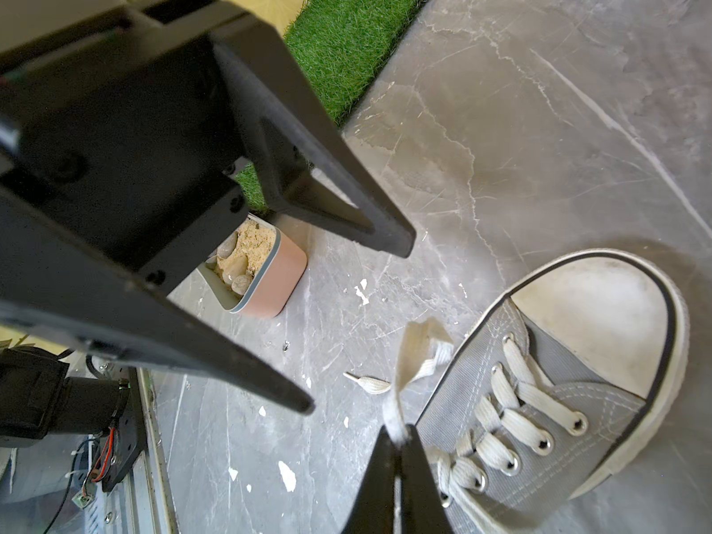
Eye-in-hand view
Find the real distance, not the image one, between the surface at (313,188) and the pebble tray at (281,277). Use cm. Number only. 19.8
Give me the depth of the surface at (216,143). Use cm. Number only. 11.4
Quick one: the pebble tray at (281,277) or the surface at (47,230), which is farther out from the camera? pebble tray at (281,277)
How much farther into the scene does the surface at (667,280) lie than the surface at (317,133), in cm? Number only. 2.4
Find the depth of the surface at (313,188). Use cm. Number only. 13.4
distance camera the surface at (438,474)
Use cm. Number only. 13.6
